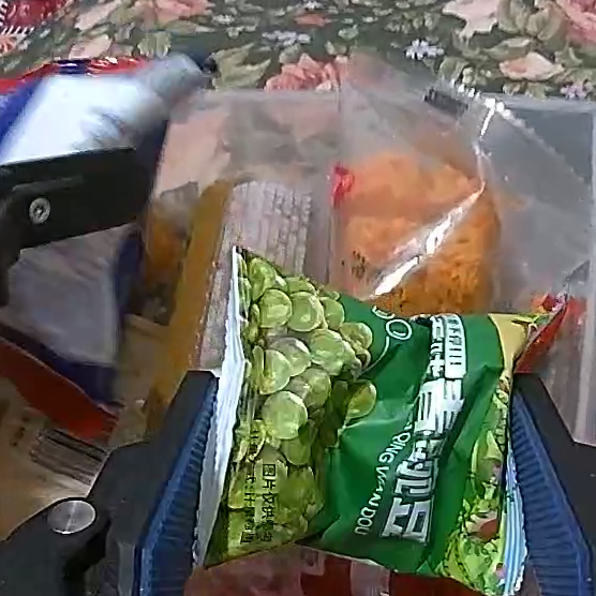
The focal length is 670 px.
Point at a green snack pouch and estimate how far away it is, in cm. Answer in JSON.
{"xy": [361, 427], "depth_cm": 10.6}
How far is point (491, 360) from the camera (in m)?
0.11
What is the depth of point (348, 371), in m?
0.11
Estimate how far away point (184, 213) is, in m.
0.17
